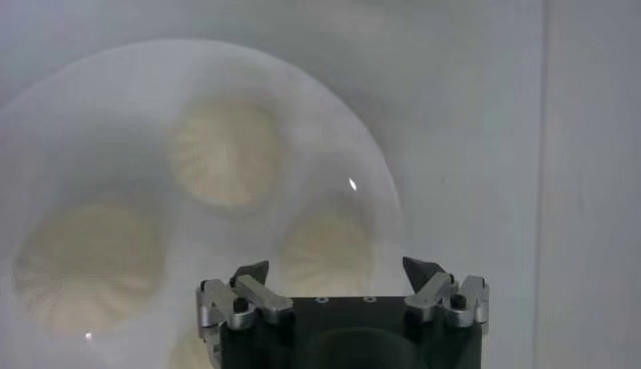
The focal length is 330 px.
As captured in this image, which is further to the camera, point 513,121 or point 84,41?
point 513,121

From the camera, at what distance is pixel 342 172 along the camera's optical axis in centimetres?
28.5

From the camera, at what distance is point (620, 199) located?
413 millimetres

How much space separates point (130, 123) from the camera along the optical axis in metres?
0.230

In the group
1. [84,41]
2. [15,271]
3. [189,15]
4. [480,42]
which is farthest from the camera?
[480,42]

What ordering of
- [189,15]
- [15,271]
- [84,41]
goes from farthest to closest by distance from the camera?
[189,15]
[84,41]
[15,271]

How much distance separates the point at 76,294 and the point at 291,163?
6.91 inches

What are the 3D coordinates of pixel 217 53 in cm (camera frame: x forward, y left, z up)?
(23.8, 7.6, 9.9)

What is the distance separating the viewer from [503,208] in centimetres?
37.3

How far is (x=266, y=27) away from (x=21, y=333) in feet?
0.914

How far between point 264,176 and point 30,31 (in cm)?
18.3

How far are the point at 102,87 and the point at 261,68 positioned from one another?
108 mm

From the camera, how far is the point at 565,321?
38.7cm

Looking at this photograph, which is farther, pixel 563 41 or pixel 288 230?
pixel 563 41

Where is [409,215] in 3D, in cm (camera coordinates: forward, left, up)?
(32.4, -8.5, -2.4)

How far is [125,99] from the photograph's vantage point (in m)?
0.225

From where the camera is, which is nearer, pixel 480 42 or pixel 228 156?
pixel 228 156

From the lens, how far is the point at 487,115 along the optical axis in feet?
1.207

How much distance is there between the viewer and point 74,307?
0.216 m

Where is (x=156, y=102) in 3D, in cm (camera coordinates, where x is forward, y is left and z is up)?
(23.4, 11.9, 6.3)

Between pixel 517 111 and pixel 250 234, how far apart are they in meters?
0.336

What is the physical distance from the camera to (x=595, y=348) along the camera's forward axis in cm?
39.5

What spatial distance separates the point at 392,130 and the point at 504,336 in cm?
26.8
